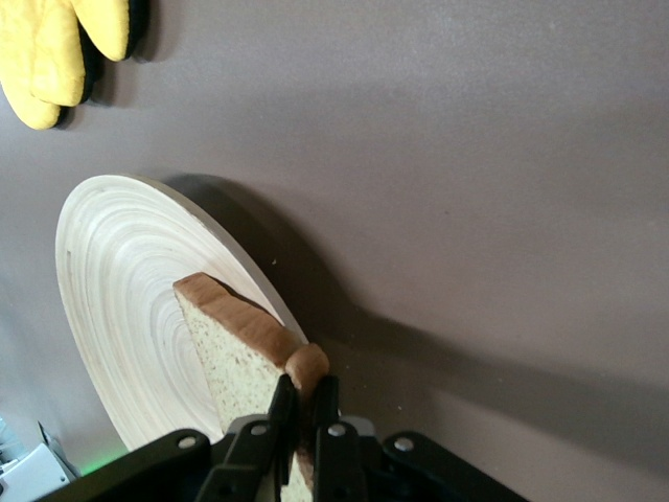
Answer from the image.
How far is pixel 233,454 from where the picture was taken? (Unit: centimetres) 11 centimetres
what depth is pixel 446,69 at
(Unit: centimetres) 14 centimetres
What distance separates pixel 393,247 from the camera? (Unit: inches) 7 inches
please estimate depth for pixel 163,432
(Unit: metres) 0.35 metres
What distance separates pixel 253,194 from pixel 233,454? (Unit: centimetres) 14 centimetres
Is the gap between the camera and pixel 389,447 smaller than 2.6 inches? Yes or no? no
